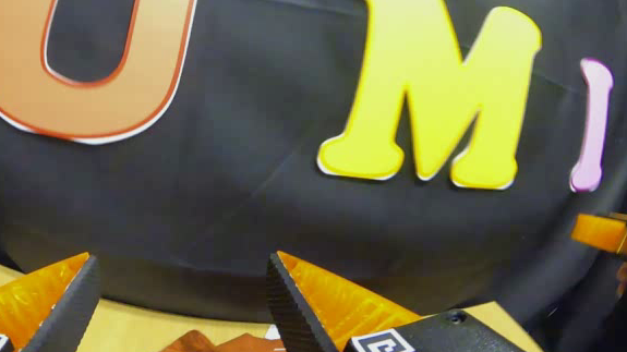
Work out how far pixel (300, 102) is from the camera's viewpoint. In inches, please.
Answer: Roughly 11.2 inches from the viewpoint.
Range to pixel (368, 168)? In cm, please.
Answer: 31.6 centimetres, roughly.
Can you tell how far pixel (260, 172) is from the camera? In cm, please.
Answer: About 29.5 centimetres from the camera.
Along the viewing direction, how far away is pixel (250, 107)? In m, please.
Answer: Looks like 0.275 metres.
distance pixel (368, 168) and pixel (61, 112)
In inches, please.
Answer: Best guess: 10.9 inches.
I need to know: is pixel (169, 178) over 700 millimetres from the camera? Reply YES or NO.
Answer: NO.
